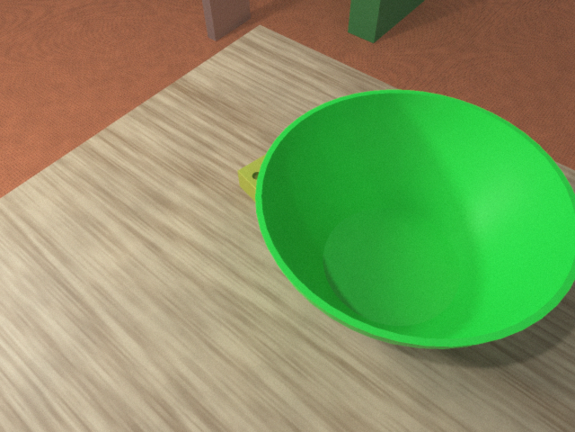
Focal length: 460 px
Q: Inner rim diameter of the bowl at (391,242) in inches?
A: 8.2 in.
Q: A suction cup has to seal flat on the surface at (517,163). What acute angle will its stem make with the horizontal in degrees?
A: 22 degrees.
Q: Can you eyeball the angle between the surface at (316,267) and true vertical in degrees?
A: 32 degrees.
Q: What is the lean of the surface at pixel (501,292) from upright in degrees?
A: 29 degrees.
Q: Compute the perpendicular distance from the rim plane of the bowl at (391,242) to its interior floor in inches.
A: 3.7 in.
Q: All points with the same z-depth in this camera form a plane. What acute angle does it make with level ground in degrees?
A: 36 degrees.
